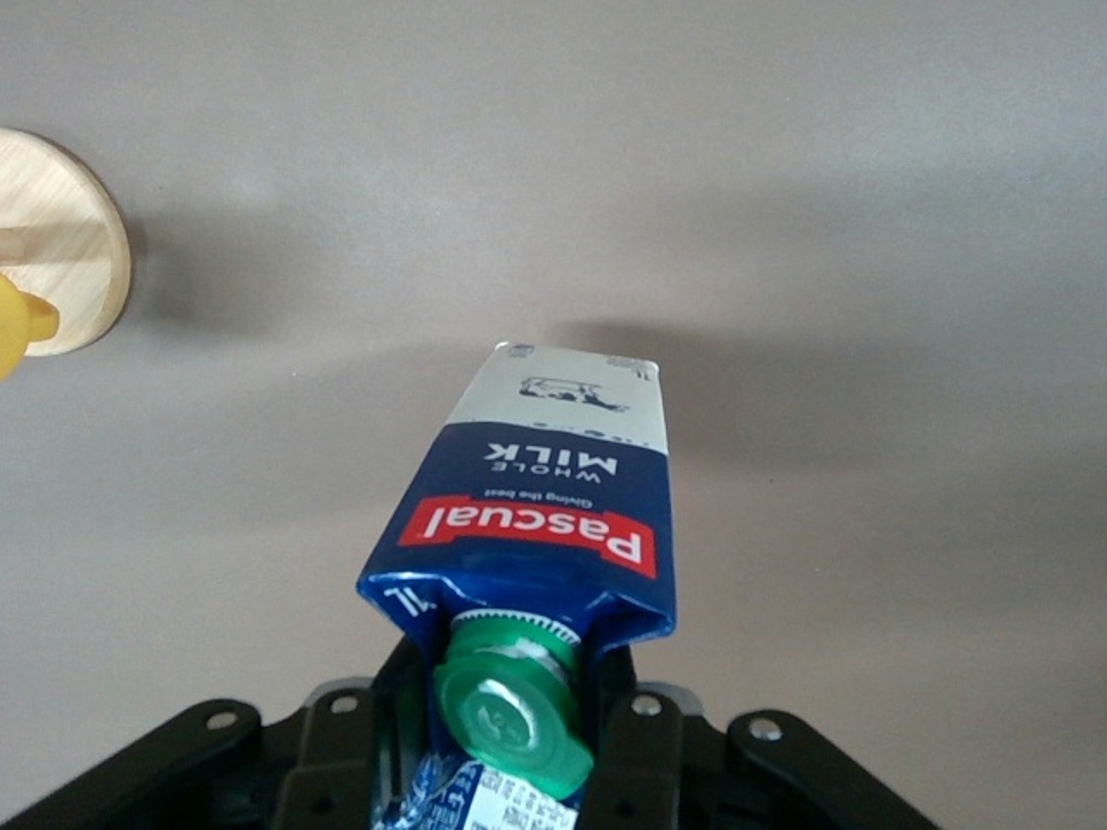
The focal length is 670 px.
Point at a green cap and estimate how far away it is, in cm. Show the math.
Location: (512, 706)
Endpoints: (498, 611), (519, 779)
Apparent size = √((519 − 498)² + (779 − 611)²) = 169 px
Actual size ≈ 3.4 cm
Distance from the camera = focal length × actual size ÷ apparent size = 670 × 3.4 ÷ 169 = 13.5 cm
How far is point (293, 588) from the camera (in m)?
0.461
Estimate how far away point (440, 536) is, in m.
0.149
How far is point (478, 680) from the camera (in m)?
0.130
